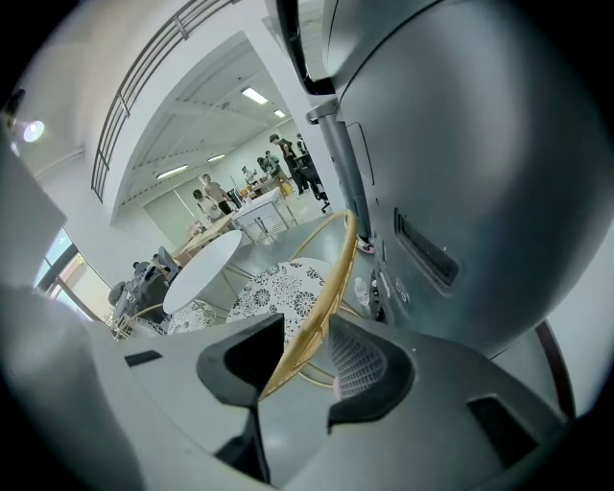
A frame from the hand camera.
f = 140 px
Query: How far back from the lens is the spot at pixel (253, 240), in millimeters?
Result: Looking through the camera, the spot at pixel (253, 240) is about 2203mm away.
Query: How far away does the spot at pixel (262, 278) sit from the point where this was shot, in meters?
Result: Measured from the camera, the spot at pixel (262, 278) is 0.595m away.
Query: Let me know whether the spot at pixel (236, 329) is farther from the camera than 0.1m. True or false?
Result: False
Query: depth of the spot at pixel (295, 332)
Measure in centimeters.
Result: In this image, the depth of the spot at pixel (295, 332) is roughly 37.0cm.
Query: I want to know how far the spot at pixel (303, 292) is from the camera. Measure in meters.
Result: The distance between the lens and the spot at pixel (303, 292) is 0.450m.
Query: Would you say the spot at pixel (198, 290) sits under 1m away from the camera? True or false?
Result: True
